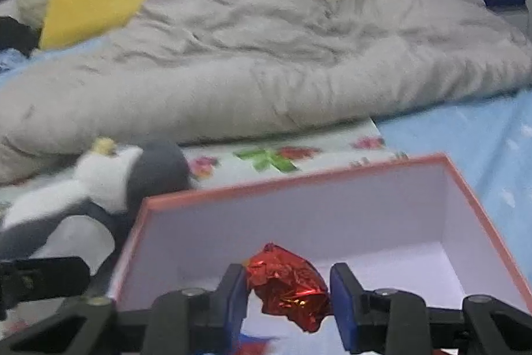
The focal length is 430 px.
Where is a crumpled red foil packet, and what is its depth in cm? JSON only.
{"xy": [290, 286], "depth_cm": 16.8}
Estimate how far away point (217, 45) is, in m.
0.890
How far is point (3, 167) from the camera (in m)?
0.713
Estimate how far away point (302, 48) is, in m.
0.825
